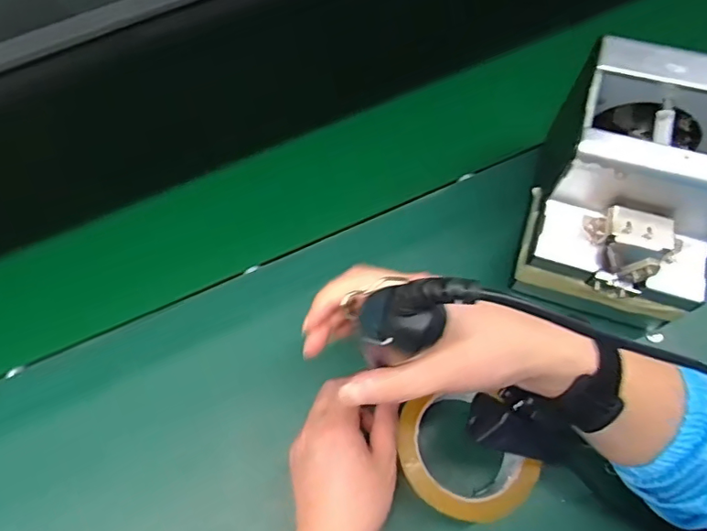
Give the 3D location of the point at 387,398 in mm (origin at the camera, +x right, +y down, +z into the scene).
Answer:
(18, 74, 292)

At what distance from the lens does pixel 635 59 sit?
1.340 feet

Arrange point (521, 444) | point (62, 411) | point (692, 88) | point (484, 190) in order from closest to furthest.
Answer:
point (521, 444) → point (692, 88) → point (62, 411) → point (484, 190)

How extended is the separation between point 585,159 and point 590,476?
9.06 inches

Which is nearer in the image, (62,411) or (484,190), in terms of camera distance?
(62,411)

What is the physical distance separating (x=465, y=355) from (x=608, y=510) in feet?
0.715

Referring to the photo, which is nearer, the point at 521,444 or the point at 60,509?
the point at 521,444

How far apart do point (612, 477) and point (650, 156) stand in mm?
233

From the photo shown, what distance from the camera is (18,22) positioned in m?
2.094

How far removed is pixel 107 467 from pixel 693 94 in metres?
0.551

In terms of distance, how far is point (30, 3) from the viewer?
2.074 metres

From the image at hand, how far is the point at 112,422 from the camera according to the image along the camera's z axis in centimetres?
43.8

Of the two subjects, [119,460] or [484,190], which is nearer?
[119,460]

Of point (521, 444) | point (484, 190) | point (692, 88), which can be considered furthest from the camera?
point (484, 190)

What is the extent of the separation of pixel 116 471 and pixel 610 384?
0.383 m

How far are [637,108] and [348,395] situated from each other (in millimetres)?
357

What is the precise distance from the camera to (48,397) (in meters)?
0.447

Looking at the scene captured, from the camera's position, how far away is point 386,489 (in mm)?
371

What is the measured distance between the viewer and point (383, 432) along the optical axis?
386 millimetres

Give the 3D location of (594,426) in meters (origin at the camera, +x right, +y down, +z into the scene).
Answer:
(0.145, 0.098, 0.329)

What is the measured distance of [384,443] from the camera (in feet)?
1.251

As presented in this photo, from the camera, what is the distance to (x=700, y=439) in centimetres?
33.2

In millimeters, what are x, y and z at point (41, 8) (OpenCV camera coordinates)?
(-1413, -1161, 2163)
